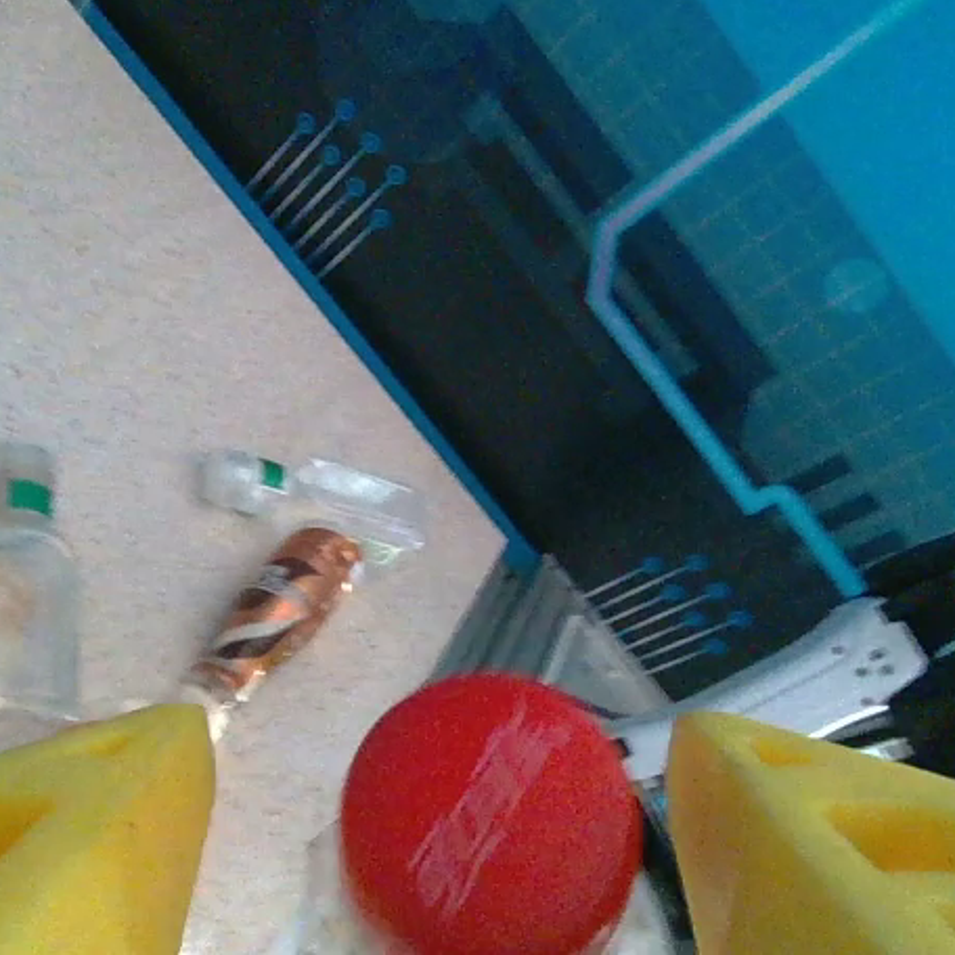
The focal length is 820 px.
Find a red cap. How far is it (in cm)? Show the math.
Position in the image: (491, 815)
Endpoints: (340, 813), (639, 813)
Span in pixels = 639 − 340 = 299 px
Real span ≈ 2.9 cm
Depth = focal length × real span / span in pixels = 820 × 2.9 / 299 = 8.0 cm
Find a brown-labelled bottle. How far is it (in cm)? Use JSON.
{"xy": [277, 610], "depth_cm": 50.4}
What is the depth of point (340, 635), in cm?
59.9
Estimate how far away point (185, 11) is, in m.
0.75
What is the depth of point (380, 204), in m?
0.76
